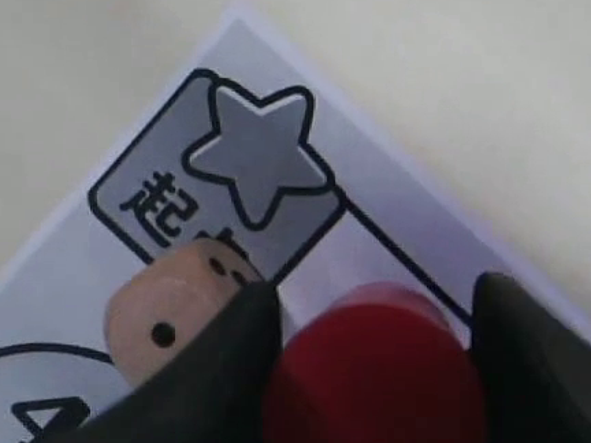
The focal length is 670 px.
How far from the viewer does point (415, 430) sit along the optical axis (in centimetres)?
10.0

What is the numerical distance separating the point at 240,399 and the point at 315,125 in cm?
9.3

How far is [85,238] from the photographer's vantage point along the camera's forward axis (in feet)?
0.61

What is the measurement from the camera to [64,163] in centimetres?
18.5

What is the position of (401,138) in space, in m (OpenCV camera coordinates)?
(0.026, -0.021, 0.165)

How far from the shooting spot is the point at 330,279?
17.3 centimetres

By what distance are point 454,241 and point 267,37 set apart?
7.0cm

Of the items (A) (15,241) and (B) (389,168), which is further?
(A) (15,241)

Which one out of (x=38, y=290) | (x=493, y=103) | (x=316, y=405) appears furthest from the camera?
(x=38, y=290)

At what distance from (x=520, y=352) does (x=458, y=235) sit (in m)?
0.08

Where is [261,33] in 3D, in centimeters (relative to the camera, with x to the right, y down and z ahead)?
(-0.9, -4.8, 17.0)

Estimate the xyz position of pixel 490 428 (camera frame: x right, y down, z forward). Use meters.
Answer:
(0.030, 0.032, 0.106)

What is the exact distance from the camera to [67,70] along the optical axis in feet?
0.60

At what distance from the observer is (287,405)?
10.4 centimetres

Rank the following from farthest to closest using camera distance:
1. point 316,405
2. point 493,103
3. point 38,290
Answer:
1. point 38,290
2. point 493,103
3. point 316,405

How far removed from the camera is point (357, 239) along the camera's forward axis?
170mm

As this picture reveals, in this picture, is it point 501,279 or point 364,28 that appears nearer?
point 501,279

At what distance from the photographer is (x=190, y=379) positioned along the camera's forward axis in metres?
0.09

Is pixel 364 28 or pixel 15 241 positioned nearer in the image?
pixel 364 28

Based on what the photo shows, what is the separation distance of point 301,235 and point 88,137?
0.206 feet

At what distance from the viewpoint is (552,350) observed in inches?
3.40

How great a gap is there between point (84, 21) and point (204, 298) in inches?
3.31

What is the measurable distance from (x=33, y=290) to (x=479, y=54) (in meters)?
0.13
